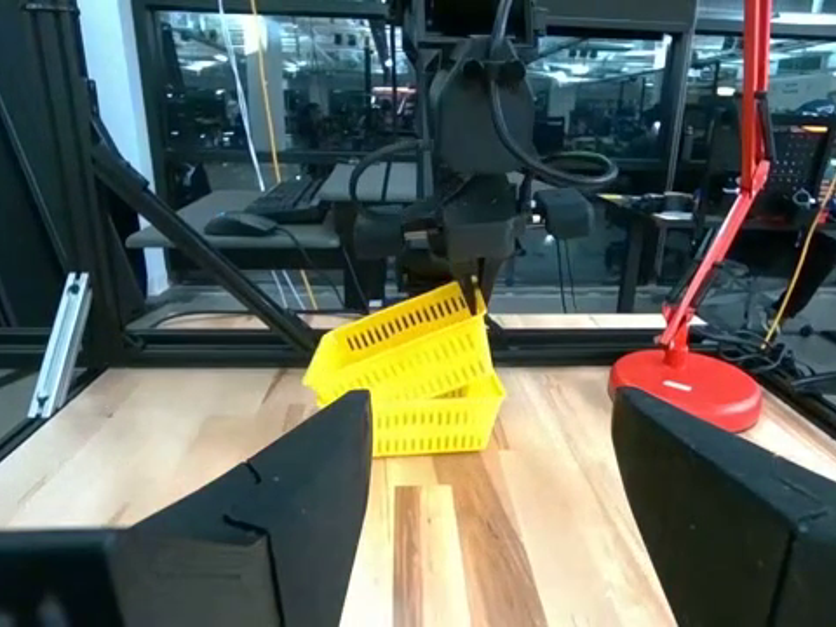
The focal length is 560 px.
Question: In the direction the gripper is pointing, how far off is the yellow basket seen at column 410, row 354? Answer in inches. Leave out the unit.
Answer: 13.0

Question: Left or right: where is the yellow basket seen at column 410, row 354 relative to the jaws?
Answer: left

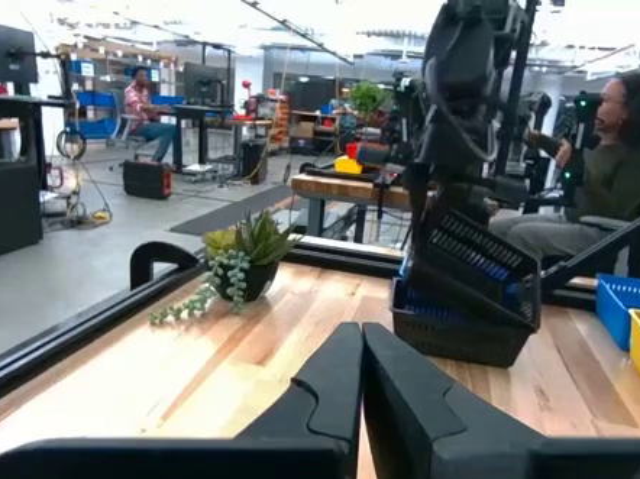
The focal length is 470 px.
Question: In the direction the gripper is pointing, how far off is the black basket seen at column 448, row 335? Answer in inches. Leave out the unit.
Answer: 13.6

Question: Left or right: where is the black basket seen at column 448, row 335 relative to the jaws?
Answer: right

